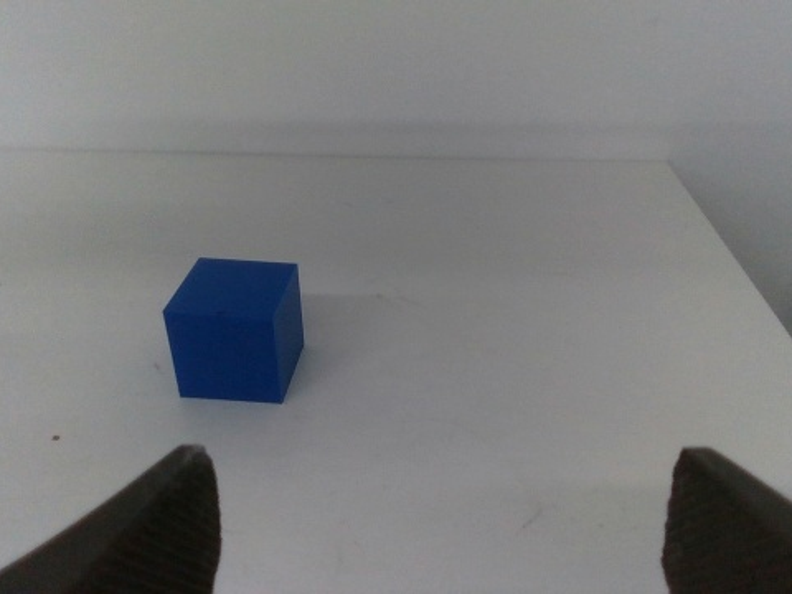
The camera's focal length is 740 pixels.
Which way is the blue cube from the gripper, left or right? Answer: Left
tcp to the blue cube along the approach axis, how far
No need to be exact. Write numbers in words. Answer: Twenty-one centimetres
